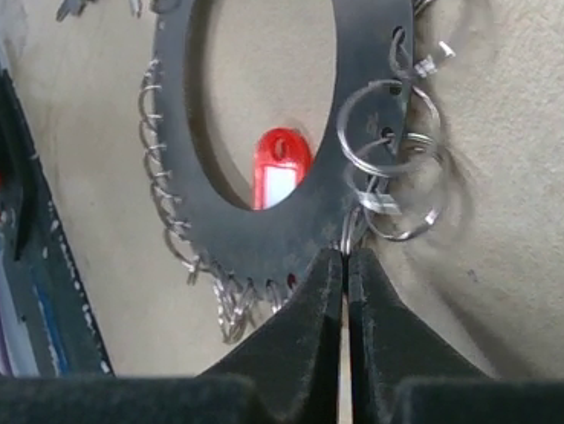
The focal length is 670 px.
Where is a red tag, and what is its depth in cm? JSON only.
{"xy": [280, 166], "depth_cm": 18.9}
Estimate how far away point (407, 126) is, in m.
0.15
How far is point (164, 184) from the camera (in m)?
0.26
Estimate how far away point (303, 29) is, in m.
0.19
